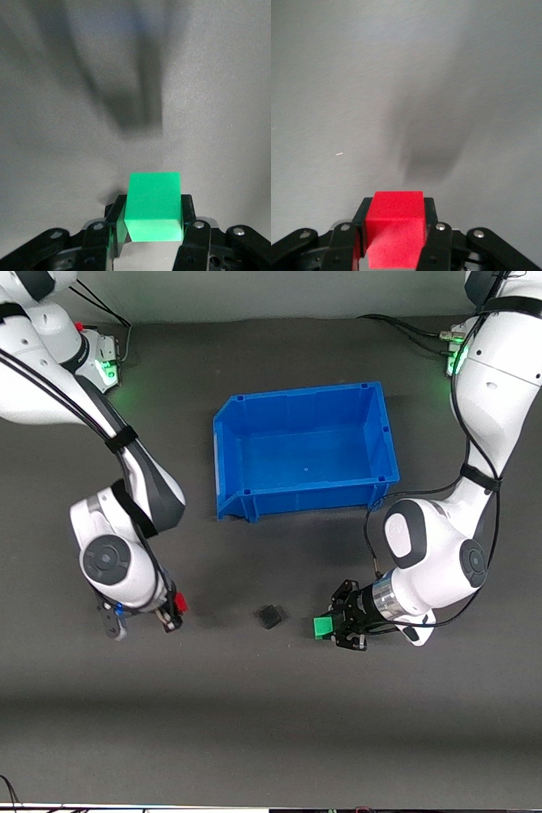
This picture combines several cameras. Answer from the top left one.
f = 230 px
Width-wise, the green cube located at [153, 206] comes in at 3.4 cm.
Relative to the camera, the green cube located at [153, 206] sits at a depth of 14.1 cm.
